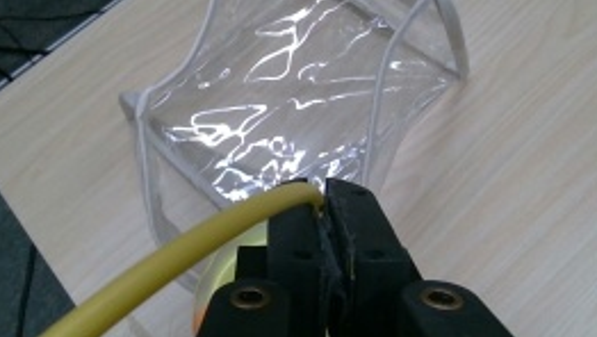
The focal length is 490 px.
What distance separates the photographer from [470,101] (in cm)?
46.4

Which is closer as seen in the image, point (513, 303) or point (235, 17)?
point (513, 303)

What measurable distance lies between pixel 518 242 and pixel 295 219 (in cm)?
36.5

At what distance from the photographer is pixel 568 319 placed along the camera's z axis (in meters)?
0.386

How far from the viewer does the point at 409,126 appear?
0.458 m

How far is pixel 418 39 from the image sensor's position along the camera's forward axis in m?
0.486

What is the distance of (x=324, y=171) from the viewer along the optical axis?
447 mm

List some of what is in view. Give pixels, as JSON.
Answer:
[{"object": "yellow cord", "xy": [121, 290]}]

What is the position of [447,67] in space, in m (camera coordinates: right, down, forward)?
(0.138, -0.094, 0.472)

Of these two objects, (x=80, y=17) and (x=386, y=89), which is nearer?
(x=386, y=89)

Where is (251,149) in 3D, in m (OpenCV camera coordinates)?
(-0.044, -0.018, 0.461)

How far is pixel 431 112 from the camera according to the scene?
0.462 metres

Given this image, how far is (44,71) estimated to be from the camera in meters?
0.514

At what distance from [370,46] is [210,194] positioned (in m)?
0.211

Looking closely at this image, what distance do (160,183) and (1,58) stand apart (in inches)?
45.76

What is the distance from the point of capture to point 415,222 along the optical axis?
0.424 m

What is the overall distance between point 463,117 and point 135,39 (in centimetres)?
34.0
